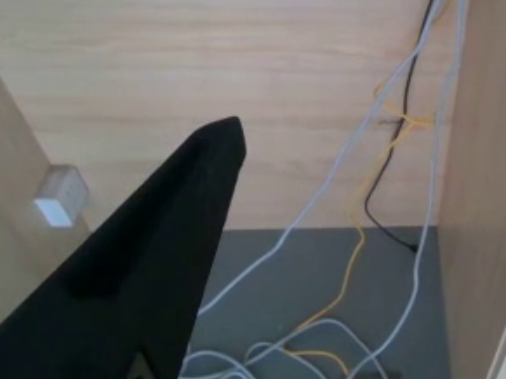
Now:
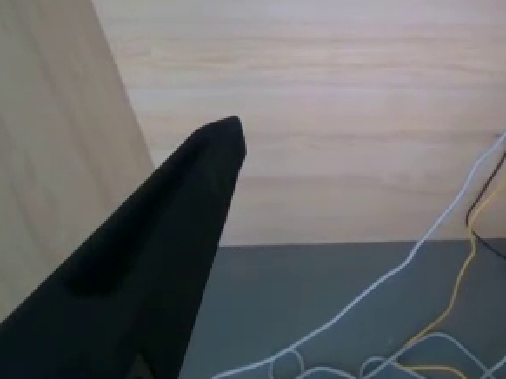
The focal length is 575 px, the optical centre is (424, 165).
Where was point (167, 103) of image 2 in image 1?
[44, 84]
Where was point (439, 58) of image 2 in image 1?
[307, 41]
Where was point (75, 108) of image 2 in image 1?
out of view
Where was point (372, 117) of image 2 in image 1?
[253, 101]
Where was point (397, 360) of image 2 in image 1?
[283, 345]
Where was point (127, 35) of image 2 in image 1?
out of view
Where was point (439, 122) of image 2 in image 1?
[320, 107]
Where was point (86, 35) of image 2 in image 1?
out of view
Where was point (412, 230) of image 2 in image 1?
[316, 217]
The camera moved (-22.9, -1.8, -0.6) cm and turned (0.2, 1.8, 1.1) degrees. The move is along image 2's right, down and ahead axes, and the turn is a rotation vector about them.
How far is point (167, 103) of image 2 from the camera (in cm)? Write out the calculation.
Match in image 1: (44, 84)
Lens distortion: small
Without the rotation = (44, 84) rotated by (-0.2, -1.8, -1.1) degrees = (16, 92)
Disparity in x = 16 - 167 = -151 px
Pixels from centre = 16 - 424 = -408 px
Depth = (focal length * move right - pixels from centre * move ahead) / disparity = (575 * (-22.9) - (-408) * (-0.6)) / (-151) = (-13167.5 - 244.8) / (-151) = -13412.3 / (-151) = 88.8 cm
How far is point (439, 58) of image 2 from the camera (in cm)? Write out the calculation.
Match in image 1: (307, 41)
Lens distortion: small
Without the rotation = (307, 41) rotated by (-0.2, -1.8, -1.1) degrees = (286, 45)
Disparity in x = 286 - 439 = -153 px
Pixels from centre = 286 - 424 = -138 px
Depth = (focal length * move right - pixels from centre * move ahead) / disparity = (575 * (-22.9) - (-138) * (-0.6)) / (-153) = (-13167.5 - 82.8) / (-153) = -13250.3 / (-153) = 86.6 cm
